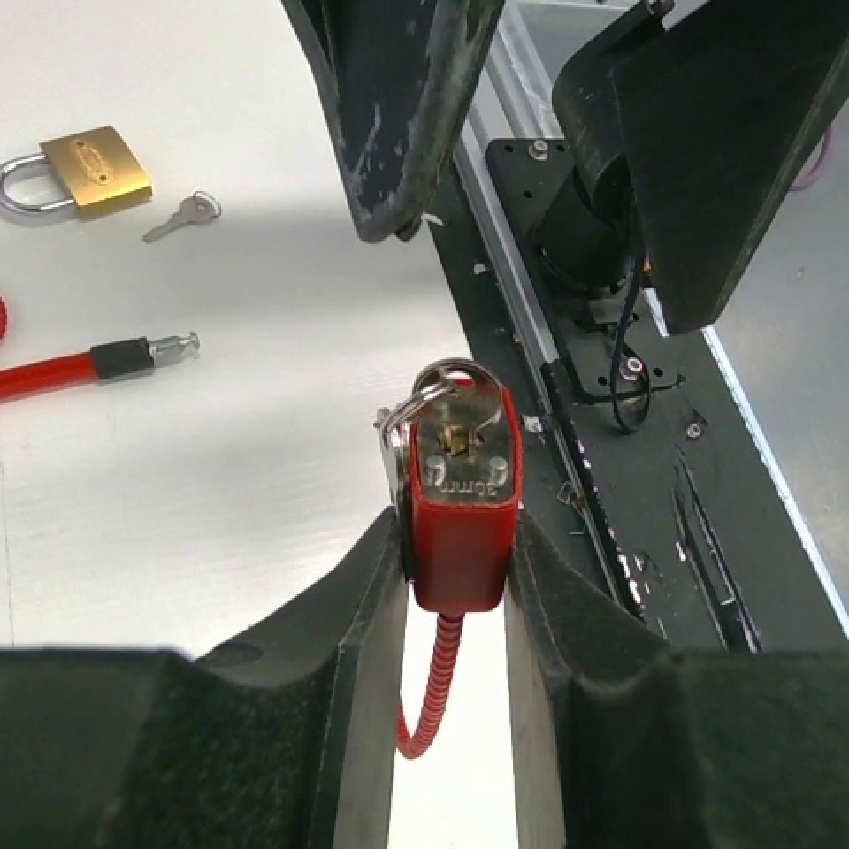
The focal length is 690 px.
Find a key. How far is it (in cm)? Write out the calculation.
Position in the image: (197, 207)
Opposite edges: (146, 239), (215, 200)
Size in pixels = sqrt((215 - 146)^2 + (239 - 200)^2) = 79 px
Actual size: about 4.5 cm
Depth = focal length * actual size / size in pixels = 690 * 4.5 / 79 = 39.3 cm
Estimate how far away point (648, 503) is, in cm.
38.9
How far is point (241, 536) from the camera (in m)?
0.323
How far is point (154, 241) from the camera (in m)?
0.375
